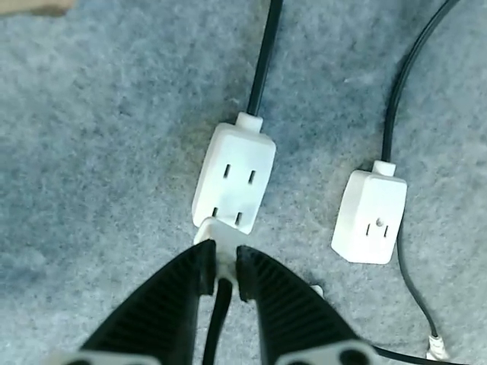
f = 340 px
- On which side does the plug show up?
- Right.
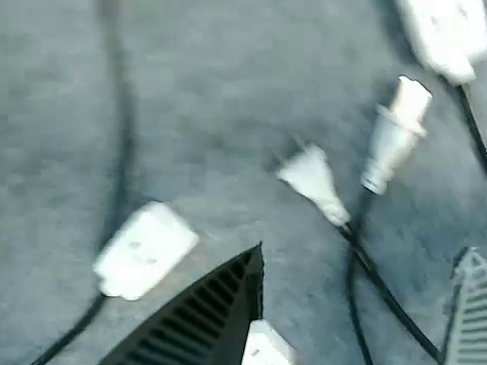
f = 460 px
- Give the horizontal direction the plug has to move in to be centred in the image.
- Left.
